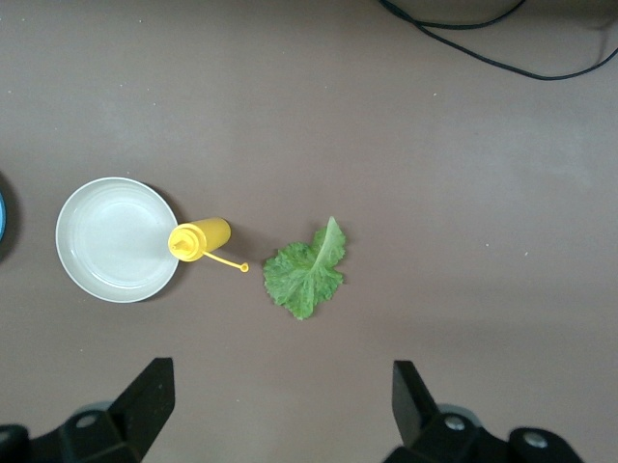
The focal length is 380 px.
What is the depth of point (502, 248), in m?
0.595
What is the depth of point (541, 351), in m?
0.614
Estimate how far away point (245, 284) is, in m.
0.610
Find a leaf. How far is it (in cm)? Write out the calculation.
Position in the image: (301, 279)
Opposite edges: (272, 297), (344, 251)
Apparent size = sqrt((344 - 272)^2 + (297 - 251)^2) = 85 px
Physical size ≈ 13.9 cm
Depth = focal length * physical size / apparent size = 380 * 13.9 / 85 = 62.1 cm
